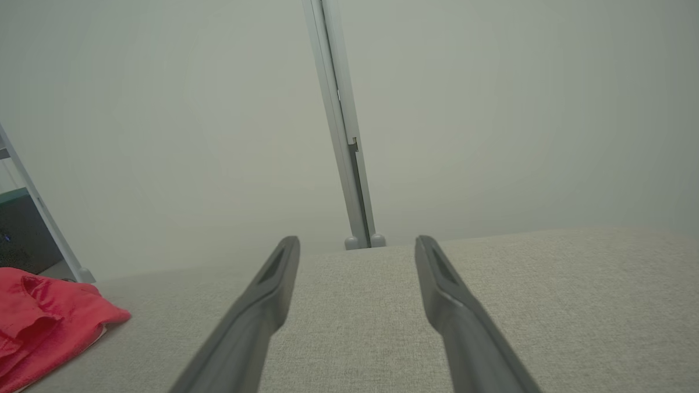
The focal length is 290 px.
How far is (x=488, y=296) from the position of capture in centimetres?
28.1

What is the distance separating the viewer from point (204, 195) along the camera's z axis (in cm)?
79.9

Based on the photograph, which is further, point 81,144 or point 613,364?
point 81,144

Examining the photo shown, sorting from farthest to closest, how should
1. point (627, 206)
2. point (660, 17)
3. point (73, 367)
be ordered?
point (627, 206)
point (660, 17)
point (73, 367)

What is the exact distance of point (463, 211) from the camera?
709 millimetres

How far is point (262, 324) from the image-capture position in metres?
0.071

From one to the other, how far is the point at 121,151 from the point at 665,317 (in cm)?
108.1

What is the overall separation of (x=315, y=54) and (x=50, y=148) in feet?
2.701

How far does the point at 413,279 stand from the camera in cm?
33.6

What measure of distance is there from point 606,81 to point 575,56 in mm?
83

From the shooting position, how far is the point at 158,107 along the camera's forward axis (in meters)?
0.733

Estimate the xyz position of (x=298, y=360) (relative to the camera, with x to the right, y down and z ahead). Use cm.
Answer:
(-4.5, 14.5, 24.3)

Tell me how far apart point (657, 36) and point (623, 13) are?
8.4 cm

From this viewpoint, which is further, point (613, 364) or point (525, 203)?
point (525, 203)

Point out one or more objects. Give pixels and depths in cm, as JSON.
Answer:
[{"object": "garment", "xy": [32, 322], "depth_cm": 29.3}]

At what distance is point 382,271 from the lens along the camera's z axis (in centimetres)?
36.6

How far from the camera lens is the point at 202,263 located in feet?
2.866

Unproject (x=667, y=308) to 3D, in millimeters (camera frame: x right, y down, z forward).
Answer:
(281, 98, 230)
